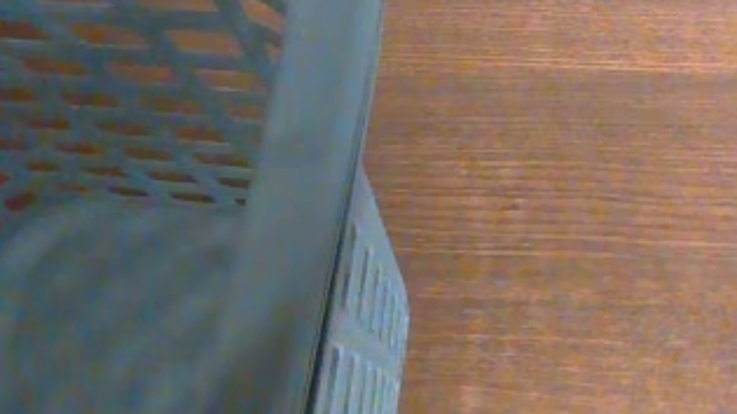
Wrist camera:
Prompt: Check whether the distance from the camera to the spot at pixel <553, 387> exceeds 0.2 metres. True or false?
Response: True

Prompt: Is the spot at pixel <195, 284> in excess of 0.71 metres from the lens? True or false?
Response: False

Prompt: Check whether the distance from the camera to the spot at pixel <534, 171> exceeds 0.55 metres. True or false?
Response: False

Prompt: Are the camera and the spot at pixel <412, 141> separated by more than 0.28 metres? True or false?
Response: True

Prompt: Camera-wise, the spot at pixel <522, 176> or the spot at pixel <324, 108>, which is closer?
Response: The spot at pixel <324, 108>

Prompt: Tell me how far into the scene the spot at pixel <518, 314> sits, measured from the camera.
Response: 0.388 metres

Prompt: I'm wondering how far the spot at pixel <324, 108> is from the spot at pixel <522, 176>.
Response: 0.299 metres

